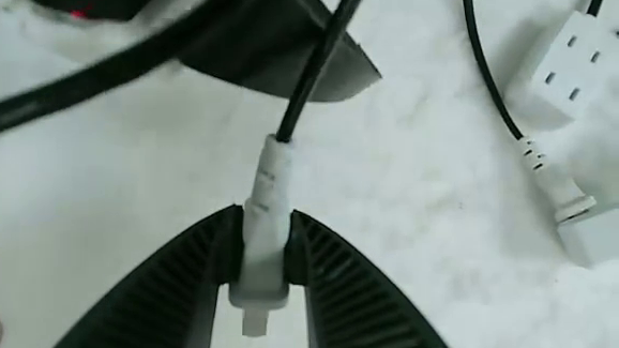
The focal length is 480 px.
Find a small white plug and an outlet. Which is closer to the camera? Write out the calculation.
Small white plug: at (260, 291), depth ≈ 12.3 cm
Outlet: at (565, 70), depth ≈ 20.4 cm
Compare the depths: 12.3 < 20.4
Closer to the camera: small white plug
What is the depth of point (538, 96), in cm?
20.0
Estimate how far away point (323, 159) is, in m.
0.208
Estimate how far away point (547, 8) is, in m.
0.234
